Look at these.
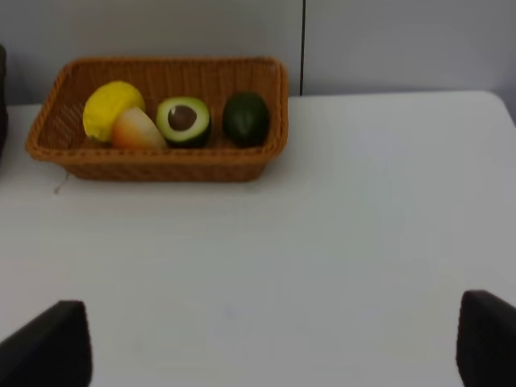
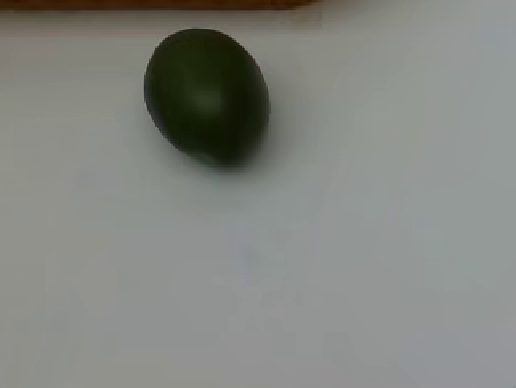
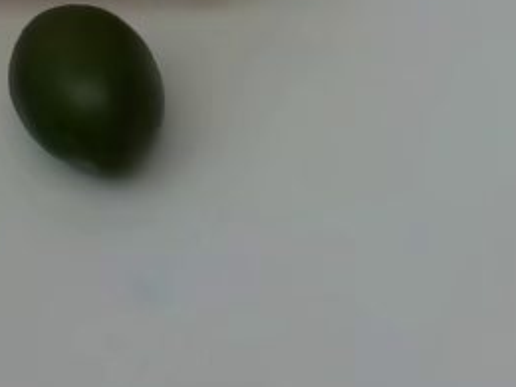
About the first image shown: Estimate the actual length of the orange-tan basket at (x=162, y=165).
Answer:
31.7cm
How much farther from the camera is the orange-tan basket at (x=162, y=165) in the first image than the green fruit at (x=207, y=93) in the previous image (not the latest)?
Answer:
11.6cm
